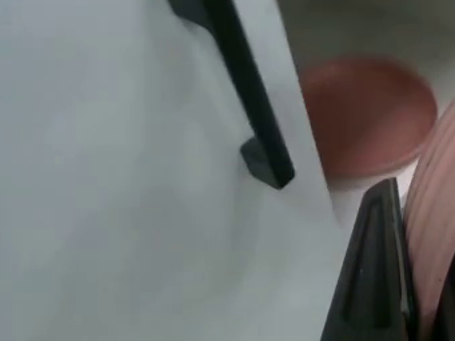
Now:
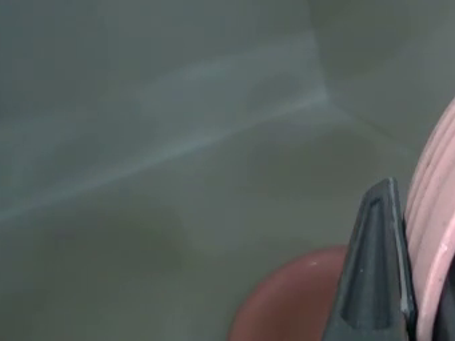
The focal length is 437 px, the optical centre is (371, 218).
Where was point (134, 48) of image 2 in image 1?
out of view
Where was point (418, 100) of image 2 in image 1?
out of view
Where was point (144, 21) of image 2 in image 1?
out of view
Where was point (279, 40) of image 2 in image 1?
out of view
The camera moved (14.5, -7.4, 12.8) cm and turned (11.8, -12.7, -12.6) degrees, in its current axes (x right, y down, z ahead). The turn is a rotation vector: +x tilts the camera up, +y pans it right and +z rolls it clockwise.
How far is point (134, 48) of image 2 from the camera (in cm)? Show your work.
Match in image 1: out of view, so can't triangulate
Depth: about 54.8 cm
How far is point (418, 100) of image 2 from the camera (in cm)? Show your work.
Match in image 1: out of view, so can't triangulate
Depth: about 51.7 cm
